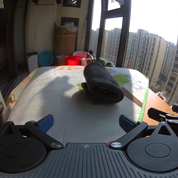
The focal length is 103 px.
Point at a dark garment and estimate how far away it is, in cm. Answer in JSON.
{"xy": [102, 84], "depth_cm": 27.0}
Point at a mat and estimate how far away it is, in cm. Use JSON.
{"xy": [53, 107], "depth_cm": 26.0}
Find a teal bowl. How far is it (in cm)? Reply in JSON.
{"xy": [45, 58], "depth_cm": 203.7}
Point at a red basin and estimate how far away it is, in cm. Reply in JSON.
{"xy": [72, 60], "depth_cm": 157.4}
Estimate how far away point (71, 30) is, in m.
1.820
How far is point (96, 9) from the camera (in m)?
1.794
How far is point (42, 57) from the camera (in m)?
2.017
